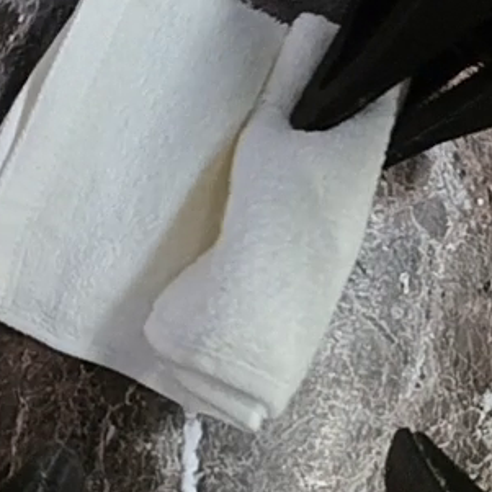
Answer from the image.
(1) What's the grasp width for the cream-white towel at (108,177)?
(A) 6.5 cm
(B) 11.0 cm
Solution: B
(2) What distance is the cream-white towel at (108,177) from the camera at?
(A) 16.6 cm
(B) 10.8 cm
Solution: A
